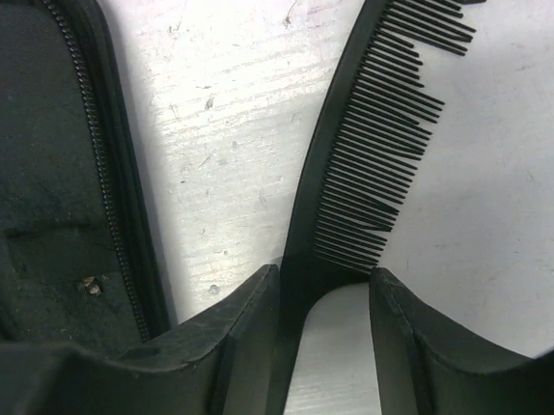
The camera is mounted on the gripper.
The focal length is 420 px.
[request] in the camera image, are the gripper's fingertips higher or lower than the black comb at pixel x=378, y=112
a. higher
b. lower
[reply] b.
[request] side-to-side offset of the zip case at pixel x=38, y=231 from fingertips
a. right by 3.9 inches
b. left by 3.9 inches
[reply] b.
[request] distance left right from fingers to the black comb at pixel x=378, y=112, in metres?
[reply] right by 0.018 metres
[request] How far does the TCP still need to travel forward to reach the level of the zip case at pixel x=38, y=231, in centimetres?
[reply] 0.8 centimetres
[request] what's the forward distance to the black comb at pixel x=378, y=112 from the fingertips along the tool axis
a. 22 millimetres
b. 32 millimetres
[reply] b.
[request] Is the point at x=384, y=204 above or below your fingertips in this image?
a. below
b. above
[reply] b.
